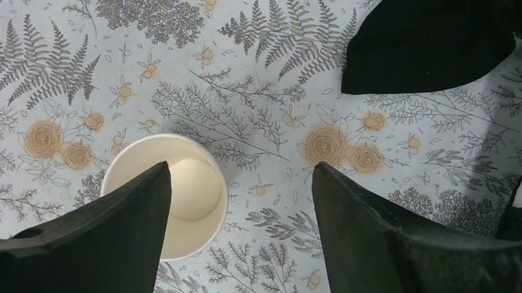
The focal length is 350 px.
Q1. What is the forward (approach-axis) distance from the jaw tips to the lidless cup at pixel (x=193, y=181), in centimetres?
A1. Roughly 10.0 centimetres ahead of the tips.

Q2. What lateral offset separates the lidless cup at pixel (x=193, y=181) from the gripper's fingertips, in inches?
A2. 1.9 inches to the left or so.

